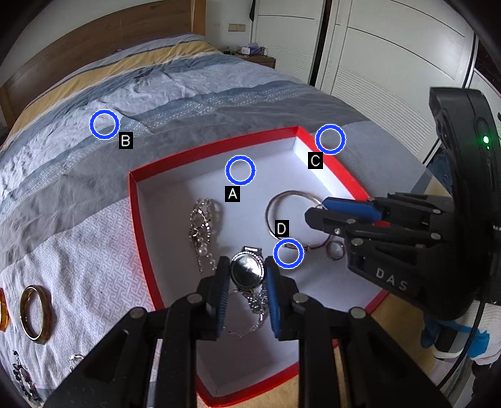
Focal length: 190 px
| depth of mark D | 16.8cm |
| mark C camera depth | 28.2cm |
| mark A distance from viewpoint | 21.6cm |
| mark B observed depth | 30.6cm |
